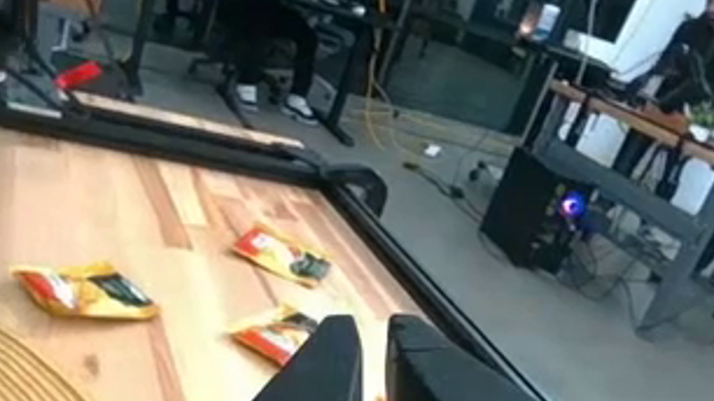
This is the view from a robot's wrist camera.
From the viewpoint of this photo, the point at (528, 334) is 2.95 m away.
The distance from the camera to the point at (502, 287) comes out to 3.32 m.
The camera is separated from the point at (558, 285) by 3.62 m.
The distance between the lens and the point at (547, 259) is 3.60 m.
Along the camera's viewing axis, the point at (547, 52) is 4.33 m out.
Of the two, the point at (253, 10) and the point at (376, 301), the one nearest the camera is the point at (376, 301).
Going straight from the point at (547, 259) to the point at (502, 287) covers 0.39 m.
